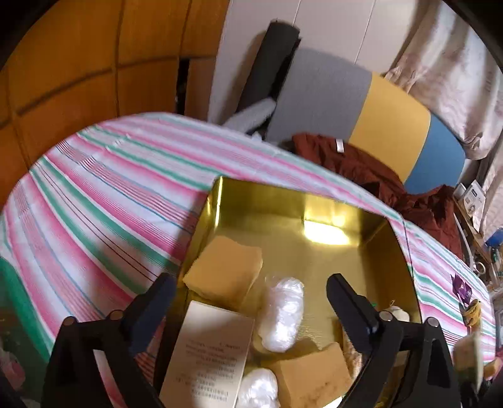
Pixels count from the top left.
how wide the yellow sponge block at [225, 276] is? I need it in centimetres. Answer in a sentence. The width of the yellow sponge block at [225, 276] is 5.7 cm.
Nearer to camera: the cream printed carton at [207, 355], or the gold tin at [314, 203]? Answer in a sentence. Measured from the camera, the closer of the cream printed carton at [207, 355] and the gold tin at [314, 203] is the cream printed carton.
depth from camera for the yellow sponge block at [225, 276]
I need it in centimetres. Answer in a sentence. From the viewpoint of this photo, the yellow sponge block at [225, 276] is 17.0 cm away.
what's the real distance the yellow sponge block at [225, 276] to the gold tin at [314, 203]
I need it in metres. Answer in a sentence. The 3D distance between the yellow sponge block at [225, 276] and the gold tin at [314, 203] comes to 0.165 m.
